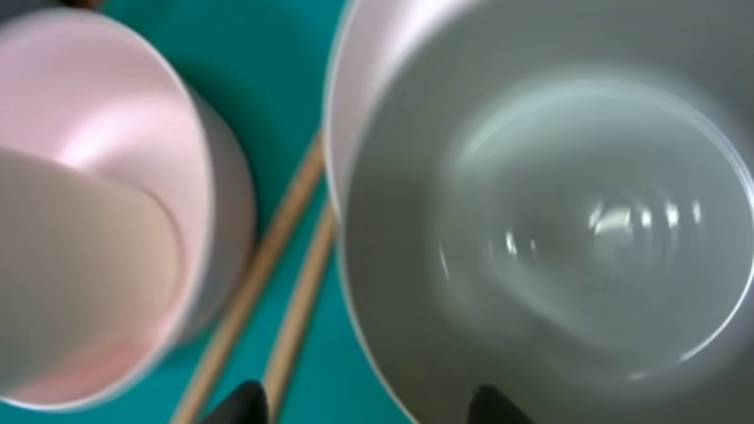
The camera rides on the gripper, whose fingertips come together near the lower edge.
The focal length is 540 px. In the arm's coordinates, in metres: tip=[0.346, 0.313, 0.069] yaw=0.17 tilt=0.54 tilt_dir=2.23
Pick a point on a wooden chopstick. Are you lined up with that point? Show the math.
Wooden chopstick: at (309, 174)
Going straight down, the gripper lands at: (411, 359)
Gap right in the image ~ -0.042 m
Gap up in the image ~ 0.053 m
Image right, in the arm's axes = (cos(yaw), sin(yaw)) = (cos(0.17), sin(0.17)) = (0.986, 0.169)
Image up, in the arm's axes = (-sin(yaw), cos(yaw)) = (-0.169, 0.986)
Move = gap right * image right + gap up * image up = -0.042 * (0.986, 0.169) + 0.053 * (-0.169, 0.986) = (-0.050, 0.045) m
Target = tip + move = (0.346, 0.313) + (-0.050, 0.045) = (0.296, 0.358) m
Distance to move = sqrt((-0.050)**2 + 0.045**2) = 0.067 m
Lined up (within 0.02 m)? 0.067 >= 0.02, so no
